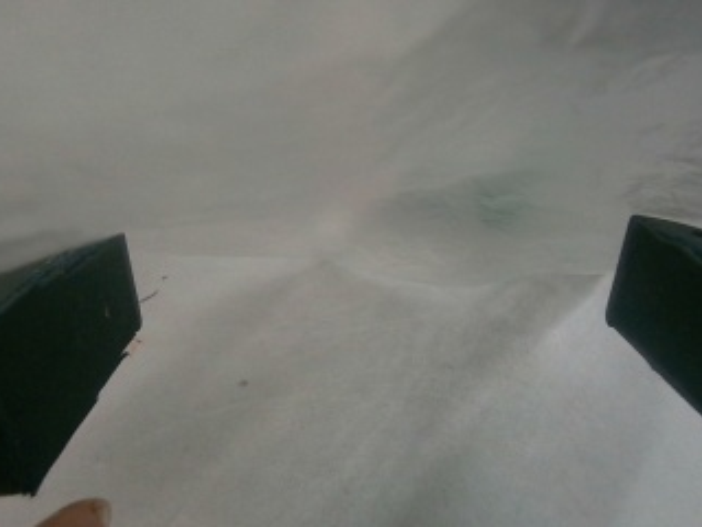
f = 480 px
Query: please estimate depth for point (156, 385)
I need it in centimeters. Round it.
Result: 14 cm
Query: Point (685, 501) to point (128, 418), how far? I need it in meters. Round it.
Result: 0.15 m
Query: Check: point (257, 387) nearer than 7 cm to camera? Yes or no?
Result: no
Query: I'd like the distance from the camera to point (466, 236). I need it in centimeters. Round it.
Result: 18 cm
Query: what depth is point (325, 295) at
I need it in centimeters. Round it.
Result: 16 cm
